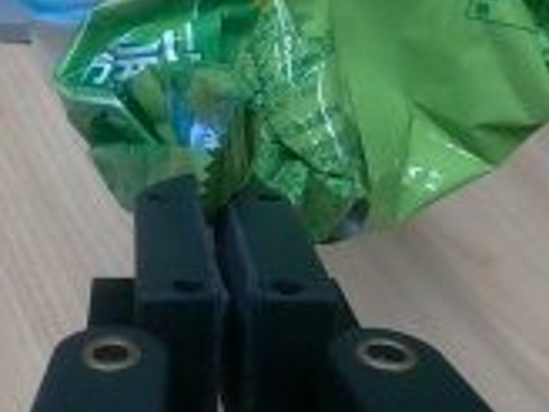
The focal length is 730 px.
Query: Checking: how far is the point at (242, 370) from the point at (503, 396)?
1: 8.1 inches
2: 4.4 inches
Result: 1: 8.1 inches
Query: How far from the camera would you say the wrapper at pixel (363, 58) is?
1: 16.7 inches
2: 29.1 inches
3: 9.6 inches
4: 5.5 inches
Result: 4: 5.5 inches
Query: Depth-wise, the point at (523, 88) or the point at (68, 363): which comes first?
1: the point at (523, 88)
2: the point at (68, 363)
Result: 2: the point at (68, 363)
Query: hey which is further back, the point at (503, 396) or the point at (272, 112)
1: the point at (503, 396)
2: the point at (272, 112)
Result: 1: the point at (503, 396)
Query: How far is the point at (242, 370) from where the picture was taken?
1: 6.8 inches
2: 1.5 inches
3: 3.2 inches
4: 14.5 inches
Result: 3: 3.2 inches
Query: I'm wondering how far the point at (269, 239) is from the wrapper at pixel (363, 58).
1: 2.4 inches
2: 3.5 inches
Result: 1: 2.4 inches
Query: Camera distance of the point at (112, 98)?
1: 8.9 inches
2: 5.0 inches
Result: 2: 5.0 inches
